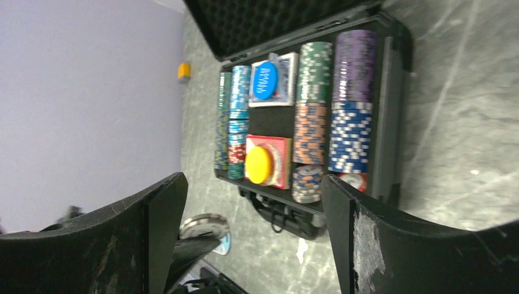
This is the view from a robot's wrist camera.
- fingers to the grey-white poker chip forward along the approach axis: 1.1 cm
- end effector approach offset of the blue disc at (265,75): 21.0 cm
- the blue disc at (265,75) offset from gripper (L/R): right 0.7 cm
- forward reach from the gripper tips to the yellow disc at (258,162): 12.8 cm
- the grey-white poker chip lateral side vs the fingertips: left
